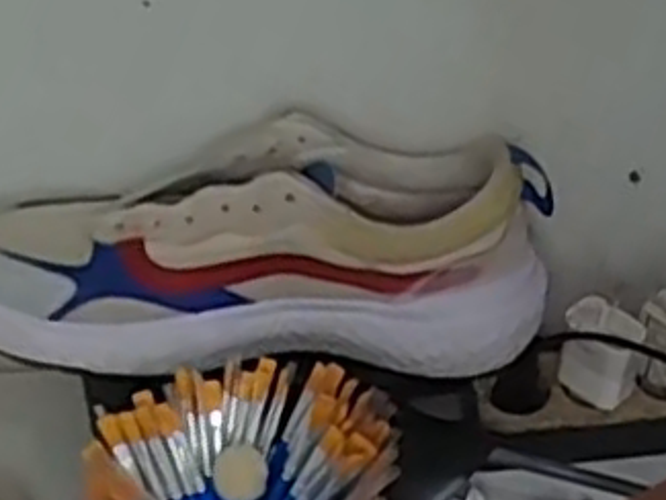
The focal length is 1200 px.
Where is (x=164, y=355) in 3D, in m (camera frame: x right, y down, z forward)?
(-0.080, 0.053, 0.626)

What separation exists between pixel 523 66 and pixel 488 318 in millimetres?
152

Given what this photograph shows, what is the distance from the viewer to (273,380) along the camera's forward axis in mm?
538

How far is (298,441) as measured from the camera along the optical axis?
1.679 ft

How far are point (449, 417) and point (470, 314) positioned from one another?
0.119 meters

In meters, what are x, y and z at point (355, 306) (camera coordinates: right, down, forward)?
(0.012, 0.028, 0.612)

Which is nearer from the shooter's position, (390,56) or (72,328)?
(72,328)

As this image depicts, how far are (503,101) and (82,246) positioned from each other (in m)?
0.236

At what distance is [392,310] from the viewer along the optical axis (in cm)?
61.2

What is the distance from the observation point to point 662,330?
63.5 cm

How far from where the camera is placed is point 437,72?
2.258 feet

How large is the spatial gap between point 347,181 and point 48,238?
149 millimetres

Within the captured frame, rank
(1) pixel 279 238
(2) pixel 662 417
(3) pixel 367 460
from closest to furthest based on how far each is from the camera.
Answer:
(3) pixel 367 460 < (1) pixel 279 238 < (2) pixel 662 417

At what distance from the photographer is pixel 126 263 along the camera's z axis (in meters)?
0.612

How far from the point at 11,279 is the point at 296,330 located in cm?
13.3

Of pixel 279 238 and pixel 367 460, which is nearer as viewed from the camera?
pixel 367 460

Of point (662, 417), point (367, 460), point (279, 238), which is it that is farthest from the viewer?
point (662, 417)

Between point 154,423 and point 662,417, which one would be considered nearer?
point 154,423

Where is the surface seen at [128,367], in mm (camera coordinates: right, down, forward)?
(-98, 59, 629)

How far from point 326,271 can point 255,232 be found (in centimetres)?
3.8

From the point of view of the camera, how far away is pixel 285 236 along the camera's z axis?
59.3cm

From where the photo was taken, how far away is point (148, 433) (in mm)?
518

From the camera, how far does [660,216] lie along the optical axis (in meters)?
0.717
